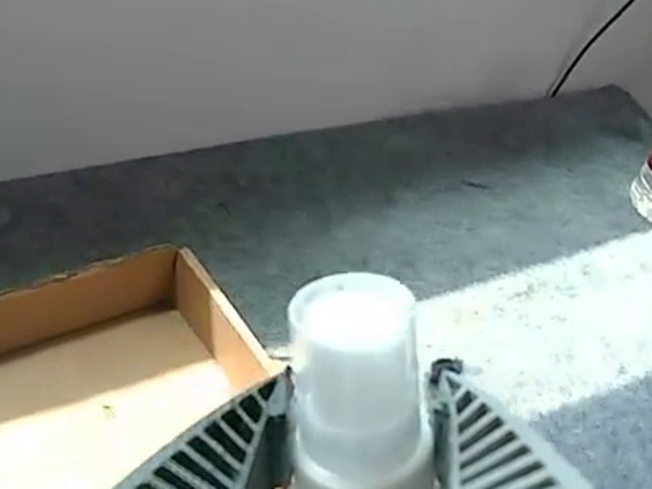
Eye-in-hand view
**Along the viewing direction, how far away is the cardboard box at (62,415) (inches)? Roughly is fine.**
14 inches

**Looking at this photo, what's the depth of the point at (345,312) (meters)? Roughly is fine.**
0.12 meters

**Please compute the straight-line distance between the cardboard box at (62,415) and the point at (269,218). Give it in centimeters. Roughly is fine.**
20 centimeters

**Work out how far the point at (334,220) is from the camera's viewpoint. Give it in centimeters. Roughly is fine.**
51 centimeters

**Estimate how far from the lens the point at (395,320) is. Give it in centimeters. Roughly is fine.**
12 centimeters

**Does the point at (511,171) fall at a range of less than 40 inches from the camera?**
yes

